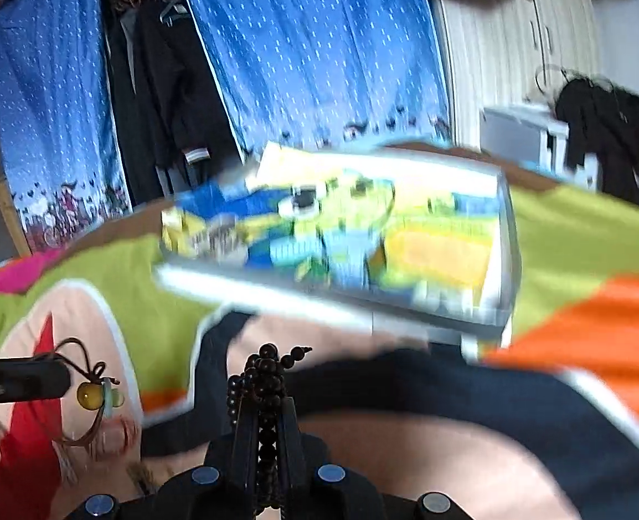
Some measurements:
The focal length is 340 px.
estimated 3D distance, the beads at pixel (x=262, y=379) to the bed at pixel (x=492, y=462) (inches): 6.8
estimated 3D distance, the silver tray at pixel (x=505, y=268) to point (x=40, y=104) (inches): 56.9
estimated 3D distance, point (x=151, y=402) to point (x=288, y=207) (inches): 10.7
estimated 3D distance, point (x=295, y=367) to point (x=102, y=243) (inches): 13.7
